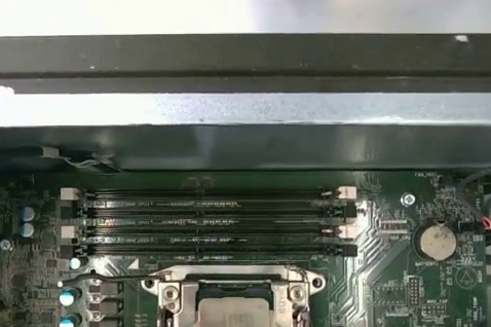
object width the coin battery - 2.3 cm
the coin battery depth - 22.2 cm
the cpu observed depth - 22.0 cm
